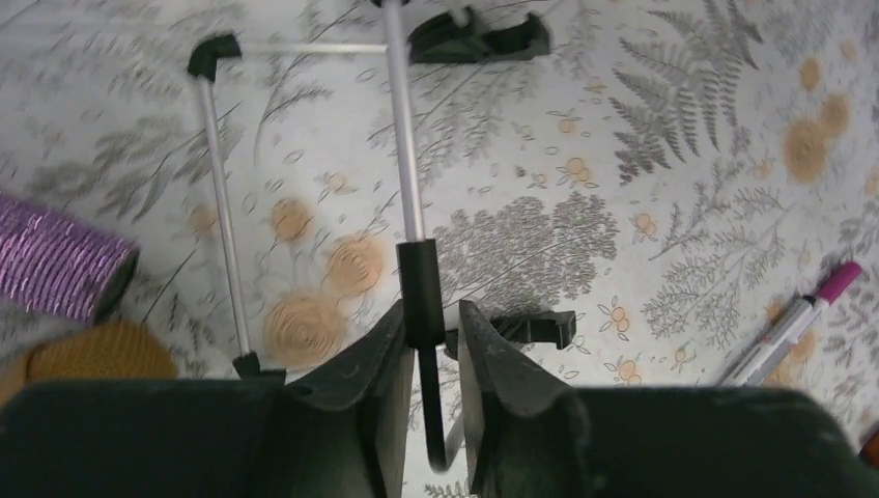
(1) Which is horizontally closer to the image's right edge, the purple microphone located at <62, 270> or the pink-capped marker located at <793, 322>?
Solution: the pink-capped marker
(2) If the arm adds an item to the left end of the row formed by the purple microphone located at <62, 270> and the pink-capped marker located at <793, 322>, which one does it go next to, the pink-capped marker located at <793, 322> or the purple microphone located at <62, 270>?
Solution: the purple microphone
